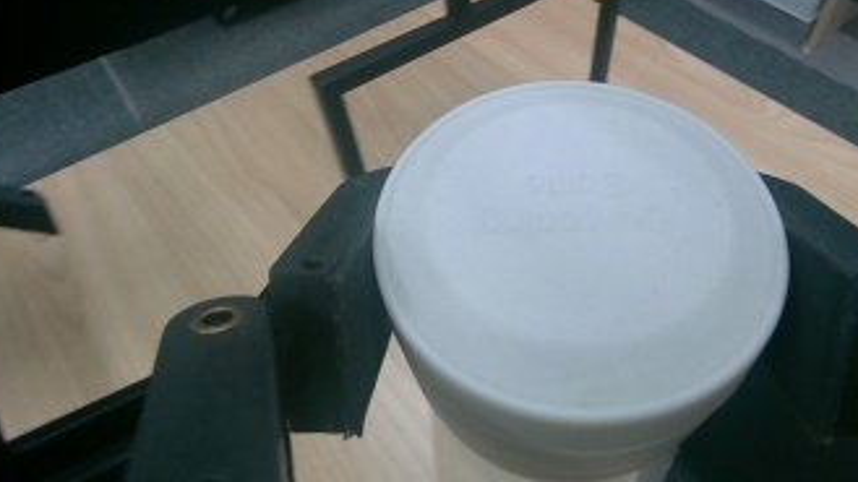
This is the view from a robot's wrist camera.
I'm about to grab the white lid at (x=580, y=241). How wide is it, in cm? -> Just about 5.8 centimetres.
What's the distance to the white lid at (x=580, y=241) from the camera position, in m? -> 0.082 metres.
